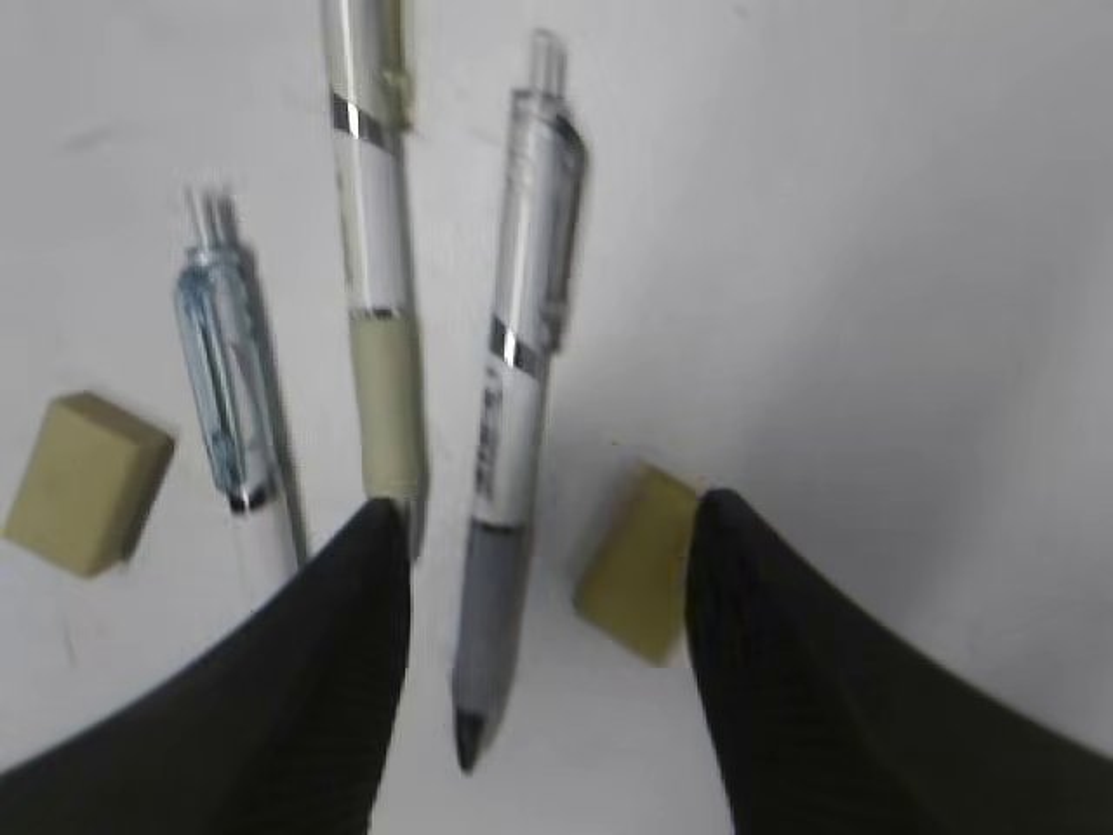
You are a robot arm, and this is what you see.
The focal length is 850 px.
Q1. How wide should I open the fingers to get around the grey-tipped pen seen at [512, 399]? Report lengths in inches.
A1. about 0.5 inches

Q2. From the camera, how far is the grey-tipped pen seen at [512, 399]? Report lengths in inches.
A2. about 6.6 inches

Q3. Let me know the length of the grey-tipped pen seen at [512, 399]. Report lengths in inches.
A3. about 5.6 inches

